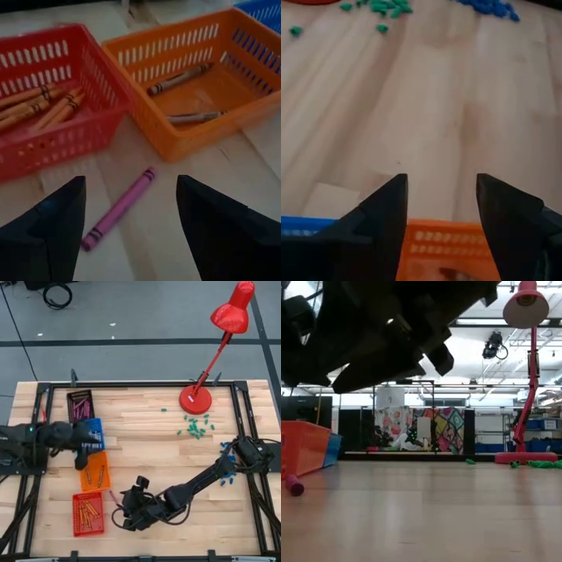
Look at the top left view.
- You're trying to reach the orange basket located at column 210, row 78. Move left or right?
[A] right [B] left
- [A]
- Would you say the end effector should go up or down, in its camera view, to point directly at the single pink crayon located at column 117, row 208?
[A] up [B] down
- [B]
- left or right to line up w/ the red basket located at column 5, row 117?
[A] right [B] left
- [B]
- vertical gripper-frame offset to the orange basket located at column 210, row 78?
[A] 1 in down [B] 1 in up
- [B]
